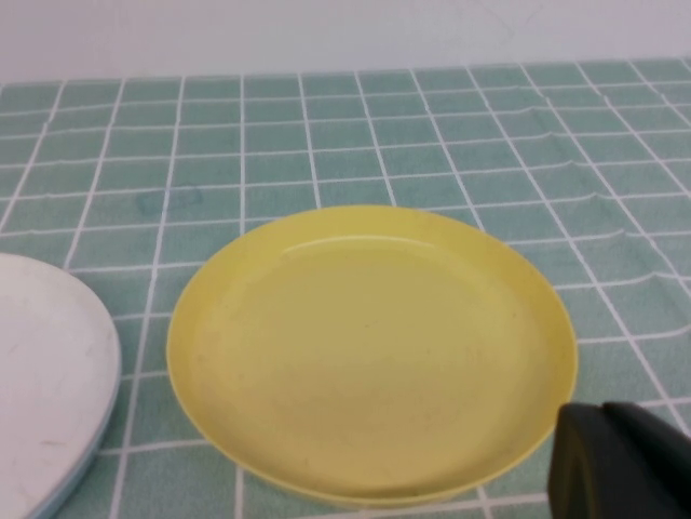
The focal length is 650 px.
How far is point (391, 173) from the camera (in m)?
0.429
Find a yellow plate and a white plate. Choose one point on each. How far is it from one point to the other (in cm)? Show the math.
Yellow plate: pixel (378, 357), depth ≈ 31.6 cm
White plate: pixel (58, 335), depth ≈ 32.3 cm
Difference across the image ≈ 15.7 cm
Depth difference = 32.3 - 31.6 = 0.7 cm
Distance = √(difference across the image² + depth difference²) = √(15.7² + 0.7²) = 15.7 cm
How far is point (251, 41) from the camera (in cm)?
50.6
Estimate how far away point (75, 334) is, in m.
0.322
